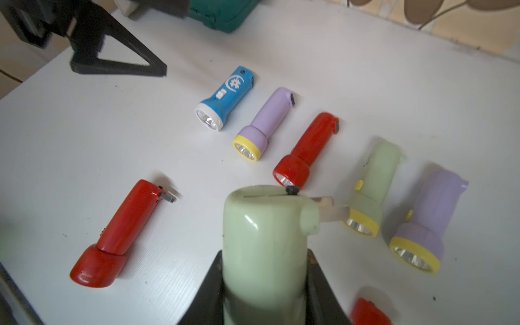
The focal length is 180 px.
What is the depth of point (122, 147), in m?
0.309
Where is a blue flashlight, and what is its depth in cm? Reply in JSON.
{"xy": [214, 109], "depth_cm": 27.7}
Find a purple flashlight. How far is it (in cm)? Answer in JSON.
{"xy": [250, 142], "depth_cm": 25.6}
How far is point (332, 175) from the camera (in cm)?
26.7
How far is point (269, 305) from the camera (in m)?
0.068
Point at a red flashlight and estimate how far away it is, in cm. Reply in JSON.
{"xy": [100, 264], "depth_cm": 21.3}
